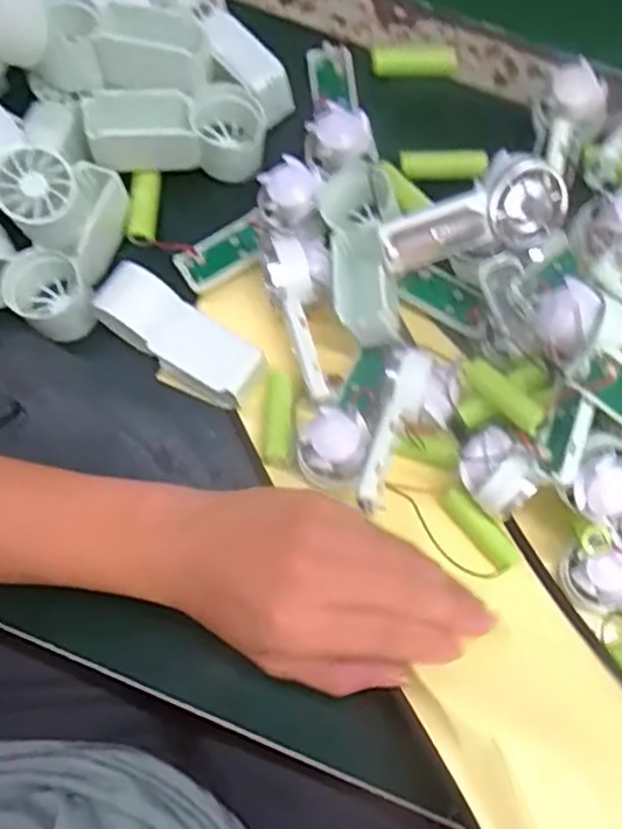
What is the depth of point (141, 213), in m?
0.40
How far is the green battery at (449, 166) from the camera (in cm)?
41.8
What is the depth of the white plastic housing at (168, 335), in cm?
38.1
